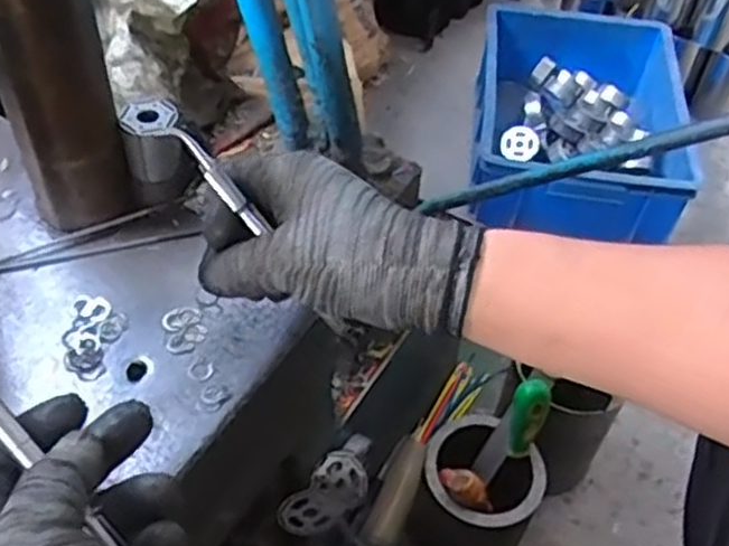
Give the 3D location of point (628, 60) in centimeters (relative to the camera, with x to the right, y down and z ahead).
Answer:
(44.9, -36.1, 137.4)

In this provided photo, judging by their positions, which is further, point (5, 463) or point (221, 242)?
point (221, 242)

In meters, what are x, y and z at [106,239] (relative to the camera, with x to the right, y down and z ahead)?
(-0.174, -0.022, 0.541)

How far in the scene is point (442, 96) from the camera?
1365mm

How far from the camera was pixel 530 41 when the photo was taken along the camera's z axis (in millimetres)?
1350

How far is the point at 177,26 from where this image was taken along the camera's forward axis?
27.90 inches

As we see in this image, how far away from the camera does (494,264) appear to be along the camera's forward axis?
39.7 cm

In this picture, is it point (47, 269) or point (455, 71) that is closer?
point (47, 269)

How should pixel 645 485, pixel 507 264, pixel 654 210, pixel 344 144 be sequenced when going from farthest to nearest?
1. pixel 654 210
2. pixel 645 485
3. pixel 344 144
4. pixel 507 264

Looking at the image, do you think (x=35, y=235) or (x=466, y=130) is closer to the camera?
(x=35, y=235)

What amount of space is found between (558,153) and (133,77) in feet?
2.081

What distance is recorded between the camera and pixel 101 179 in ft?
1.700

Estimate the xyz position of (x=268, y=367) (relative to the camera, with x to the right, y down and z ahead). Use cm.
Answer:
(-5.8, 5.6, 48.3)

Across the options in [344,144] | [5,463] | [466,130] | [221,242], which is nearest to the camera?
[5,463]

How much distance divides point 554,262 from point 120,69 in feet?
1.552

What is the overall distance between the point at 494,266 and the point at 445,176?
0.936 metres

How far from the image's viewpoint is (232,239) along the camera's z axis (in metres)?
0.433

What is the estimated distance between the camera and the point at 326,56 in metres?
0.590

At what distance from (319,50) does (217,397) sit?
0.889 ft

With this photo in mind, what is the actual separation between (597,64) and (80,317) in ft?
3.726

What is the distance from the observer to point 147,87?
0.705 meters

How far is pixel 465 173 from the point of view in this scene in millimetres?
1301

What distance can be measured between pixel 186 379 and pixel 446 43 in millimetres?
1164
